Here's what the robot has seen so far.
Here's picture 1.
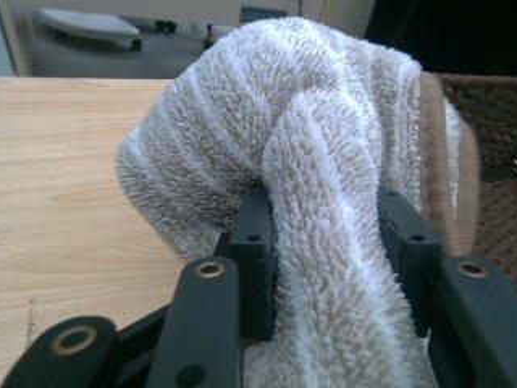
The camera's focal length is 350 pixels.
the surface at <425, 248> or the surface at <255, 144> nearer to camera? The surface at <425, 248>.
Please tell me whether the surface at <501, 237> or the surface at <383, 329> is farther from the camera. The surface at <501, 237>.
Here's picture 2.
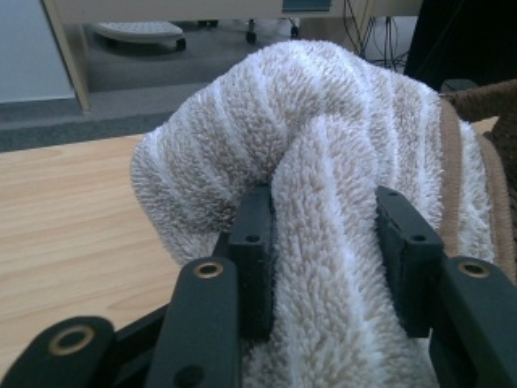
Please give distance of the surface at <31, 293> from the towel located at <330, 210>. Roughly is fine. Roughly 231 millimetres.
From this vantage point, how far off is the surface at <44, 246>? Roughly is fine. Roughly 262 millimetres.
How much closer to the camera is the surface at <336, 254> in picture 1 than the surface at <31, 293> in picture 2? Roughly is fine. 159 millimetres.
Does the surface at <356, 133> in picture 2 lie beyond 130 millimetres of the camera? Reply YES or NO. NO.
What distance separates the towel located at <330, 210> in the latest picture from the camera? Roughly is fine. Roughly 85 millimetres.
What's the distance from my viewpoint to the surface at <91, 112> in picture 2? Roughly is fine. Roughly 1333 millimetres.
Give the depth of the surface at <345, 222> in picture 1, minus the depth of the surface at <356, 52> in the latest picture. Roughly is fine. -1481 millimetres.
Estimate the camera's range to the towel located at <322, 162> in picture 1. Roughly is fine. Roughly 87 millimetres.
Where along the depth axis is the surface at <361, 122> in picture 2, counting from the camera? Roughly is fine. Roughly 97 millimetres.
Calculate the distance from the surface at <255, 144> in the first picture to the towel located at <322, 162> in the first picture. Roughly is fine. Roughly 21 millimetres.
